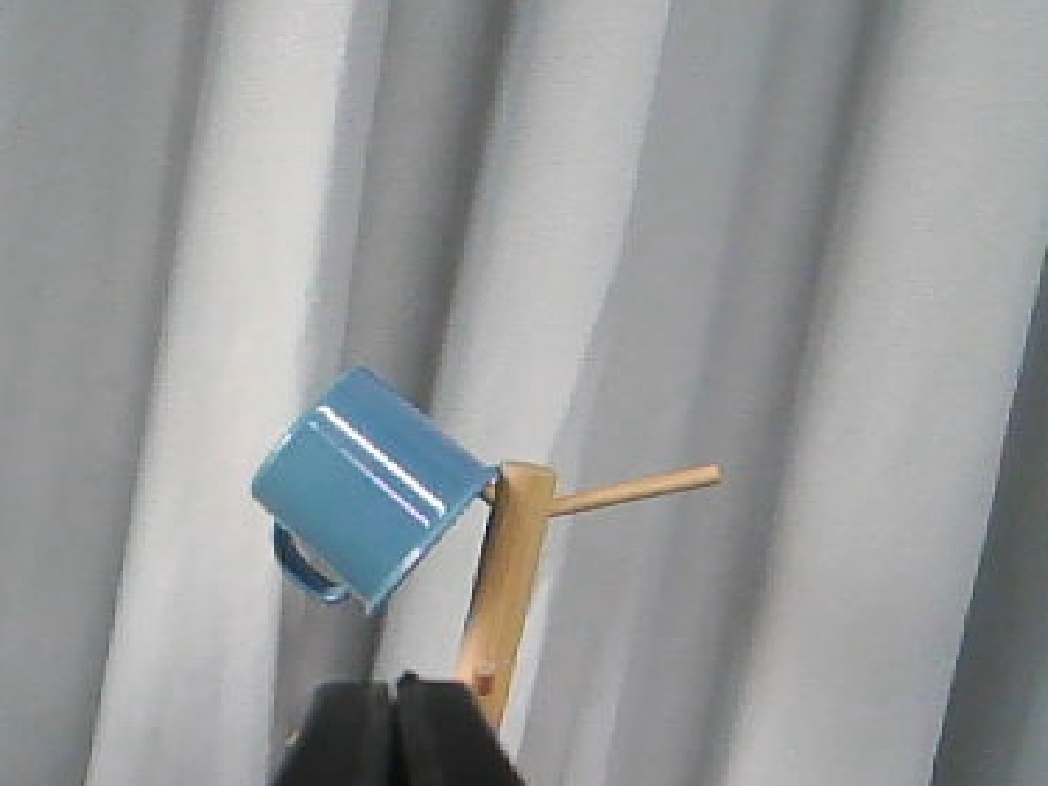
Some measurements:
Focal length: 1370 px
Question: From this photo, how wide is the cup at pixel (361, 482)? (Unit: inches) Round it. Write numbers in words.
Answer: three inches

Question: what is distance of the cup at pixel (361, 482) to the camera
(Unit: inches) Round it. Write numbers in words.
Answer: nineteen inches

